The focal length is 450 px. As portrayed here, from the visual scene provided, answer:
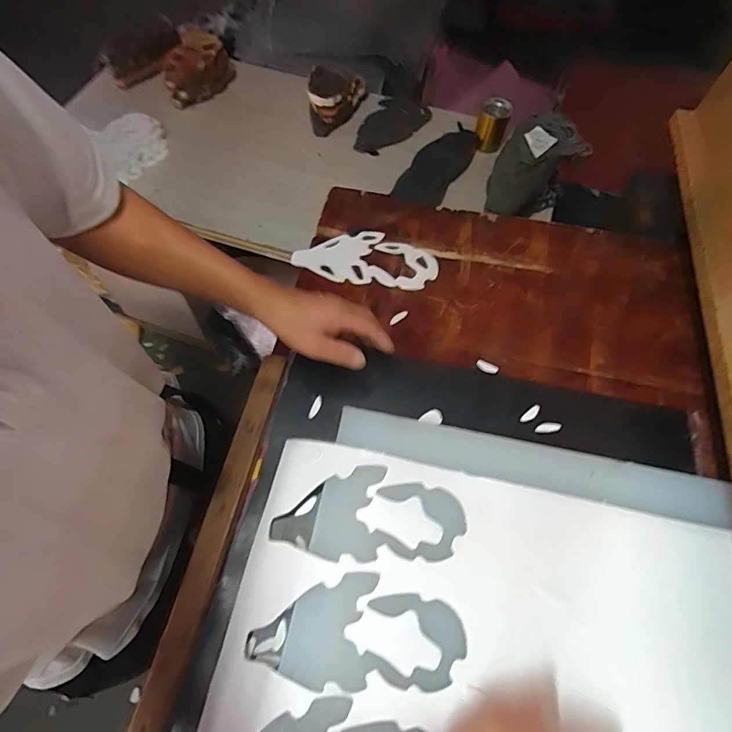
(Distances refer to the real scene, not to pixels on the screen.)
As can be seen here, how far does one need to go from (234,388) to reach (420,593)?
1.215 metres

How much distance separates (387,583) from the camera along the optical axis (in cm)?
47.9

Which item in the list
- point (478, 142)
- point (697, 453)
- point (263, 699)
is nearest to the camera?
point (263, 699)

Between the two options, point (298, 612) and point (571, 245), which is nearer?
point (298, 612)

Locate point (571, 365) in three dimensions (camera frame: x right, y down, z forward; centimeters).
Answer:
(29.6, -0.1, 64.2)

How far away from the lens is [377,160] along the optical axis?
1058 mm

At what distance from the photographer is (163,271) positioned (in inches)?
18.34

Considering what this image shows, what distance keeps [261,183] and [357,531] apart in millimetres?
825

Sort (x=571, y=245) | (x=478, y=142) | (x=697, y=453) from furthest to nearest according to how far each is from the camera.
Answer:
(x=478, y=142), (x=571, y=245), (x=697, y=453)

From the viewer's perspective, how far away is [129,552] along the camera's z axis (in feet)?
1.330

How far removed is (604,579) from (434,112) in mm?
1096

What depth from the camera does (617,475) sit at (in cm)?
53.6

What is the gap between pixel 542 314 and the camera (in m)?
0.676

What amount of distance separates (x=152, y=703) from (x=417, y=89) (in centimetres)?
179.0

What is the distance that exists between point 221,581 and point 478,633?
11.28 inches

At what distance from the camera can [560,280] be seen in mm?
713

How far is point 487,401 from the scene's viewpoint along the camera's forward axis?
621mm

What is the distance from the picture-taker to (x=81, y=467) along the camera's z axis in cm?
31.2

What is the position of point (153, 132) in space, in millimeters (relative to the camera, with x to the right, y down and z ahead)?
(-489, -538, 1027)

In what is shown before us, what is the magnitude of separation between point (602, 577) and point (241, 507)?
413mm

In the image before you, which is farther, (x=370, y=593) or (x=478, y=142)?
(x=478, y=142)

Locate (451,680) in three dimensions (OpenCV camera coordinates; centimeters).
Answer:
(8.5, 31.1, 44.1)

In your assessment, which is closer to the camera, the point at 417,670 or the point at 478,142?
the point at 417,670
